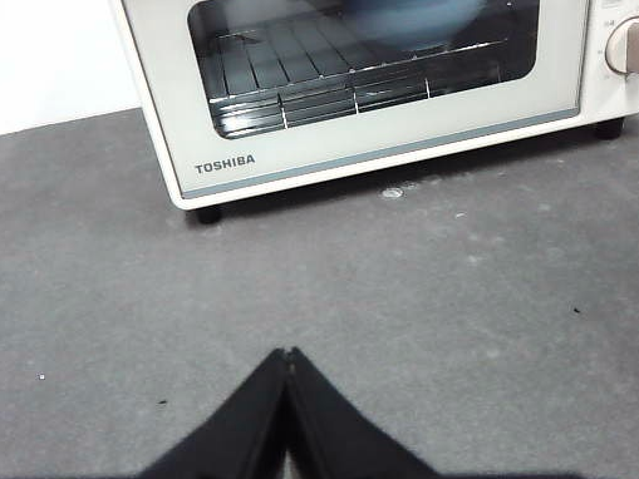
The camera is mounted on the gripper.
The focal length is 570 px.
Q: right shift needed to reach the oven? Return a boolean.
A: False
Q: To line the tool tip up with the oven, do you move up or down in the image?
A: Up.
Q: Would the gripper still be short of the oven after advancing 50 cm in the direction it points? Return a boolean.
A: False
